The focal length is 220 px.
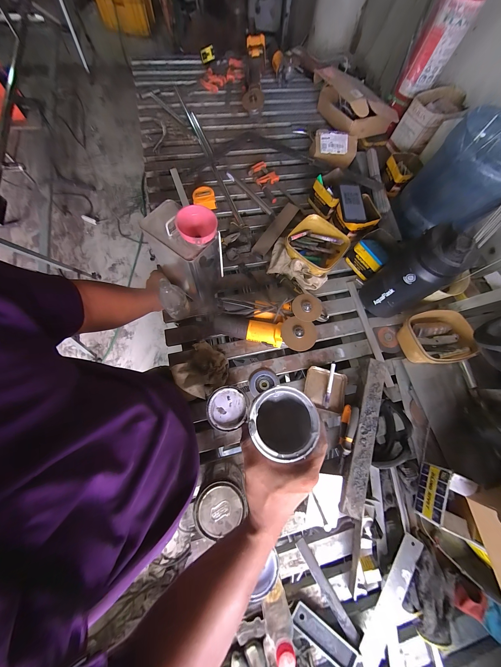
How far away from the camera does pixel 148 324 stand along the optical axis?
1.508 metres

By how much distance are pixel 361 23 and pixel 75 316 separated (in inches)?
78.92

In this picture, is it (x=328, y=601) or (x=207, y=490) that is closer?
(x=207, y=490)

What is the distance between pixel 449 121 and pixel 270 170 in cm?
61.1

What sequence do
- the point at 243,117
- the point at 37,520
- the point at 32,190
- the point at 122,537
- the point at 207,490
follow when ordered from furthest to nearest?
1. the point at 32,190
2. the point at 243,117
3. the point at 207,490
4. the point at 122,537
5. the point at 37,520

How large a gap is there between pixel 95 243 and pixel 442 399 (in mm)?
2300

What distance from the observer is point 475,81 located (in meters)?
0.799

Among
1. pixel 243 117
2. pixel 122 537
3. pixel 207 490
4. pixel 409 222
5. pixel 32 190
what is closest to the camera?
pixel 122 537

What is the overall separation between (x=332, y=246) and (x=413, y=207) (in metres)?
0.305

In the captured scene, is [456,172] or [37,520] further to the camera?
[456,172]

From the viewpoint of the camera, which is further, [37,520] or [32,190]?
[32,190]

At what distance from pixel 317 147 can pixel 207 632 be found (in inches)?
47.88

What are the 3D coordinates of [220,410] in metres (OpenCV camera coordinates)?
(-0.070, 0.179, 0.508)

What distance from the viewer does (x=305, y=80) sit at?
1.014 m

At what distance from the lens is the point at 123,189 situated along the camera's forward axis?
73.43 inches

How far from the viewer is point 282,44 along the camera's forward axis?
168.8 centimetres

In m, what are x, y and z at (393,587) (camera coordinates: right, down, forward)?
(0.326, 0.578, 0.496)

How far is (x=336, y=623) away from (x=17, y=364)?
2.564 ft

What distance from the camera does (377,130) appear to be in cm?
89.2

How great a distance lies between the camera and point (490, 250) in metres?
0.907

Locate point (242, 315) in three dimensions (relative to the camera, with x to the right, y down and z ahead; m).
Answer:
(-0.023, -0.054, 0.639)

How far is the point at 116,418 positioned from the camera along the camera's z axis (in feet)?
0.943

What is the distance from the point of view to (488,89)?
79.1 cm
